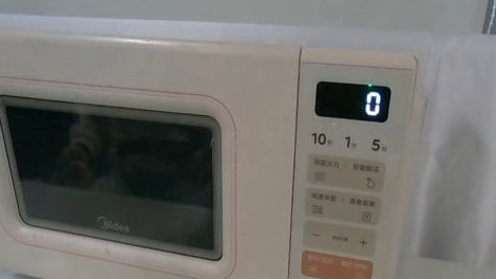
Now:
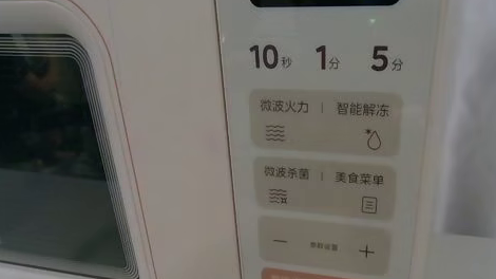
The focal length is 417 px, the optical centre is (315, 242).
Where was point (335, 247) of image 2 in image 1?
[346, 239]
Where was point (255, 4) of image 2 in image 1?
[317, 114]
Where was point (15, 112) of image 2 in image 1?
[166, 153]
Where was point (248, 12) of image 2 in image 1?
[313, 117]
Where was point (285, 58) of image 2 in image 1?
[329, 140]
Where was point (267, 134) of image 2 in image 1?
[316, 176]
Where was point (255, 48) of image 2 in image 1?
[315, 134]
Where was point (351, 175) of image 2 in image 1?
[358, 200]
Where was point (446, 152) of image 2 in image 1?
[422, 197]
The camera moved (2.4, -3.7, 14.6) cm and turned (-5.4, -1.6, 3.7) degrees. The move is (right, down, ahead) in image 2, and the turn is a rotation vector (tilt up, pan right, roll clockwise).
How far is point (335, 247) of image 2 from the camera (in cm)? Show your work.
Match in image 1: (346, 239)
Lens distortion: small
Corrected for the turn = (346, 239) rotated by (5.4, 1.6, -3.7) degrees = (356, 197)
Disparity in y = 197 - 247 = -50 px
Pixels from centre = 197 - 242 = -45 px
Depth = (focal length * move down - pixels from centre * move ahead) / disparity = (417 * (-3.7) - (-45) * 14.6) / (-50) = (-1542.9 - (-657)) / (-50) = -885.9 / (-50) = 17.7 cm
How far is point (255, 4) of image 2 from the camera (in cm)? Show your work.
Match in image 1: (317, 114)
Lens distortion: small
Corrected for the turn = (317, 114) rotated by (5.4, 1.6, -3.7) degrees = (319, 69)
Disparity in y = 69 - 4 = 65 px
Pixels from centre = 69 - 242 = -173 px
Depth = (focal length * move down - pixels from centre * move ahead) / disparity = (417 * (-3.7) - (-173) * 14.6) / 65 = (-1542.9 - (-2525.8)) / 65 = 982.9 / 65 = 15.1 cm
